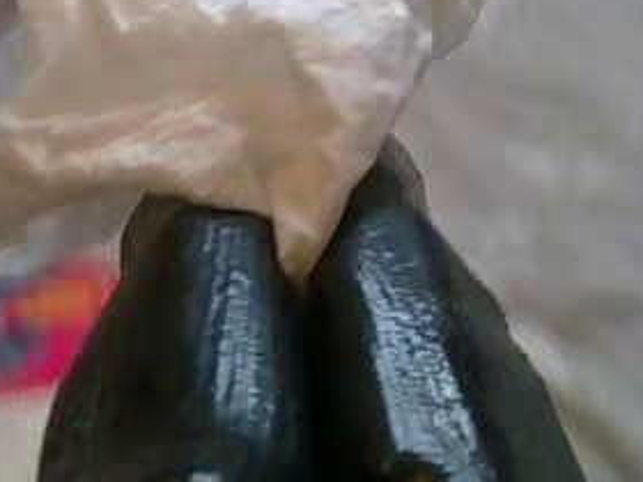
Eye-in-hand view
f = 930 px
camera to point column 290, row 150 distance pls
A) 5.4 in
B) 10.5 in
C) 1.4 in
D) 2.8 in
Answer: D
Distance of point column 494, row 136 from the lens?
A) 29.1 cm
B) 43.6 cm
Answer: B
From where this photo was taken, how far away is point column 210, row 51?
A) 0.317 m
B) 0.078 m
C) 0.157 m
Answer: B
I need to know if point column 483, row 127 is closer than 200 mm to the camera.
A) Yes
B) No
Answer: B
